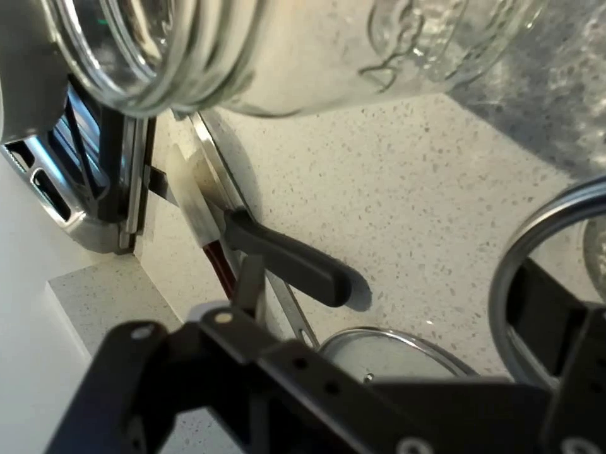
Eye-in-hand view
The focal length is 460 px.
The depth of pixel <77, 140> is 489 mm.
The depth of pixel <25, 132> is 459 mm.
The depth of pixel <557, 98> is 201 mm.
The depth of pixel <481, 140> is 229 mm.
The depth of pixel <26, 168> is 598 mm.
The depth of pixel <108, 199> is 495 mm.
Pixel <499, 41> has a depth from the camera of 182 mm.
